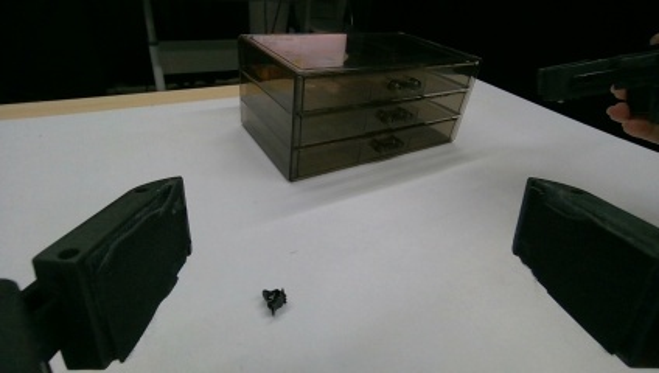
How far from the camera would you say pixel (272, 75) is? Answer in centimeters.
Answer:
30.4
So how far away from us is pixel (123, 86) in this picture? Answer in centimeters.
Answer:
170.1
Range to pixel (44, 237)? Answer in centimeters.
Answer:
23.5
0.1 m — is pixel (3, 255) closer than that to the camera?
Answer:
Nope.
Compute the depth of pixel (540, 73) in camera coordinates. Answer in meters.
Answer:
0.261
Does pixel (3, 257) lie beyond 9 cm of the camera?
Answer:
Yep.
